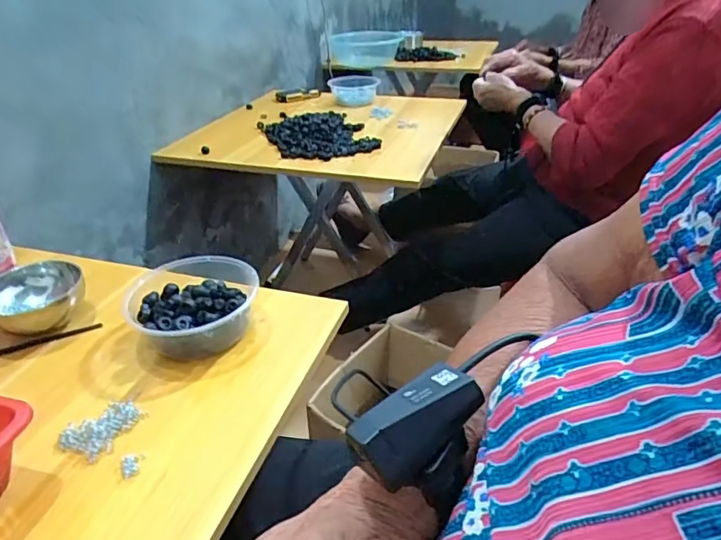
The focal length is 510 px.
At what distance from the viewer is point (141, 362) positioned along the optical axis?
548 millimetres

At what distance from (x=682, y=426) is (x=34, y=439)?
20.08 inches

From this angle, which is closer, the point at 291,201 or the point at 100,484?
the point at 100,484

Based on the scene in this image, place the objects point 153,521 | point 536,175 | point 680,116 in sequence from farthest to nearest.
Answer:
1. point 536,175
2. point 680,116
3. point 153,521

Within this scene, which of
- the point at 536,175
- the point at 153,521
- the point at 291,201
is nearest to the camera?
the point at 153,521

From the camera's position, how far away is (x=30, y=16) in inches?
31.36

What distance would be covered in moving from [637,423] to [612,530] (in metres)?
0.036

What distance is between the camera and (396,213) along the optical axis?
153.7cm

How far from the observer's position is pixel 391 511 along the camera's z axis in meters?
0.266

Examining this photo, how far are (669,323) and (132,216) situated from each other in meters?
1.064

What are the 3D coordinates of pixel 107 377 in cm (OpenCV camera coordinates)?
(-26.3, 11.1, 53.3)

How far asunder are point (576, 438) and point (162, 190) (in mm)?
1114

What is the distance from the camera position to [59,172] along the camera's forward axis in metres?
0.927

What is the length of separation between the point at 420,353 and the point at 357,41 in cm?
123.9

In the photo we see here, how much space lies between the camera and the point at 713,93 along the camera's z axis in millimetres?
841

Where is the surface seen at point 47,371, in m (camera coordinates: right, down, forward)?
(-0.330, 0.108, 0.541)

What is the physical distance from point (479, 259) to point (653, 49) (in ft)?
1.651

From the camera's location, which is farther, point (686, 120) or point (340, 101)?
point (340, 101)

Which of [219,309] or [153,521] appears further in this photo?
[219,309]

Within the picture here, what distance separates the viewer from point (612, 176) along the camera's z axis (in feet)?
3.069

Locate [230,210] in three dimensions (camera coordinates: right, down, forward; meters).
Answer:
(-0.373, -0.172, 1.475)

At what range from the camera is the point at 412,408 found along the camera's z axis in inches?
9.89

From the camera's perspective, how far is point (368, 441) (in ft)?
0.783
